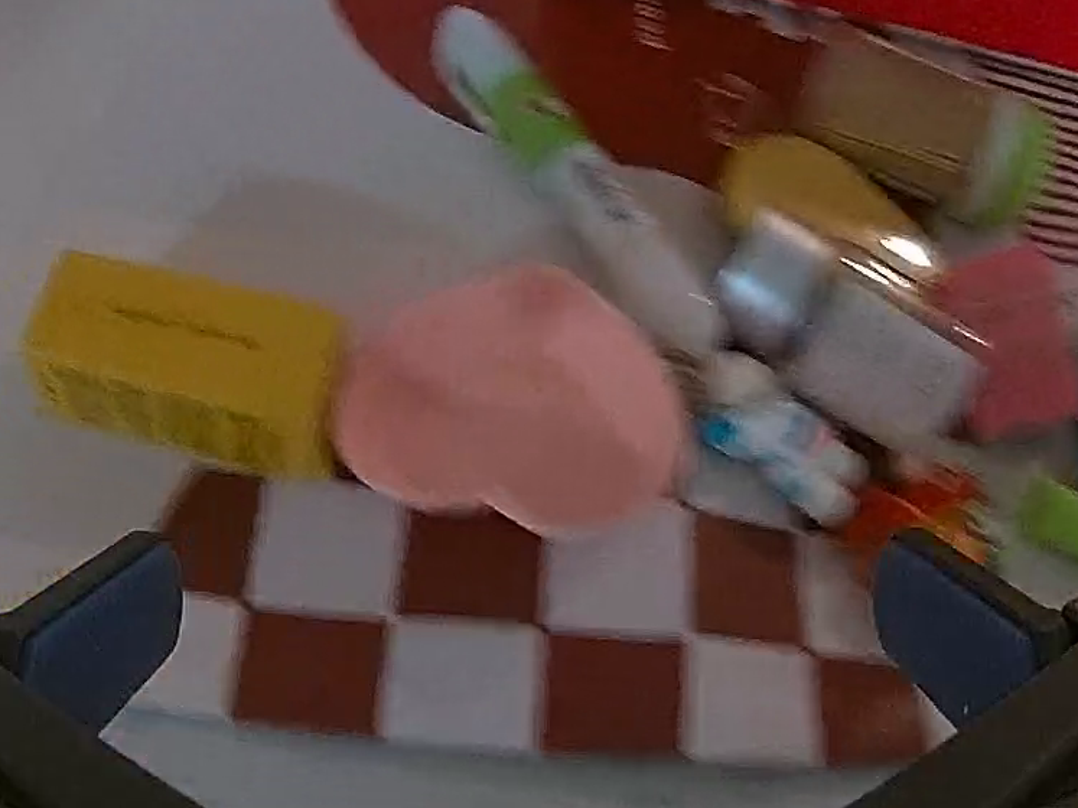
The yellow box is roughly 1.6 inches across.
